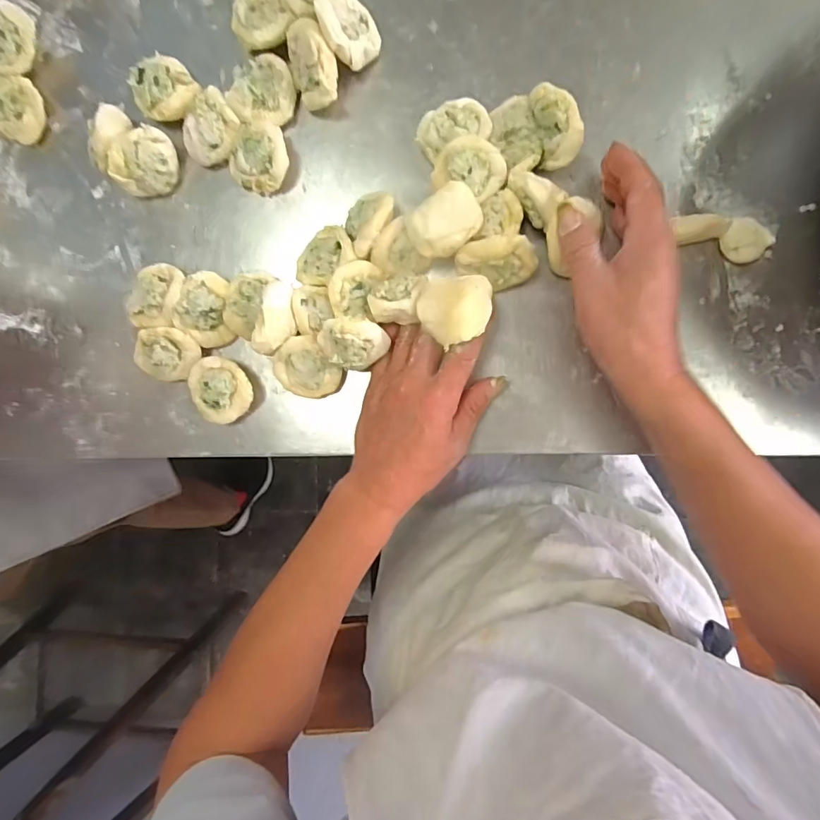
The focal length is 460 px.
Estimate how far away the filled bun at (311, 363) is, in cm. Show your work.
Opposite edges: (286, 341), (334, 393)
Real size ≈ 6.0 cm
Size in the image = √((334 − 286)² + (393 − 341)²) = 71 px
Depth = focal length × real size / size in the image = 460 × 6.0 / 71 = 38.9 cm
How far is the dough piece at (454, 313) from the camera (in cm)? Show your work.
Opposite edges: (415, 308), (492, 308)
Real size ≈ 5.7 cm
Size in the image = 492 − 415 = 77 px
Depth = focal length × real size / size in the image = 460 × 5.7 / 77 = 34.1 cm
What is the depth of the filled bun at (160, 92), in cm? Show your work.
Opposite edges: (139, 61), (183, 118)
Real size ≈ 6.0 cm
Size in the image = √((183 − 139)² + (118 − 61)²) = 72 px
Depth = focal length × real size / size in the image = 460 × 6.0 / 72 = 38.3 cm
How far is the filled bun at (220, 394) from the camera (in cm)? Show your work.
Opposite edges: (220, 357), (221, 425)
Real size ≈ 5.9 cm
Size in the image = √((221 − 220)² + (425 − 357)²) = 68 px
Depth = focal length × real size / size in the image = 460 × 5.9 / 68 = 39.9 cm
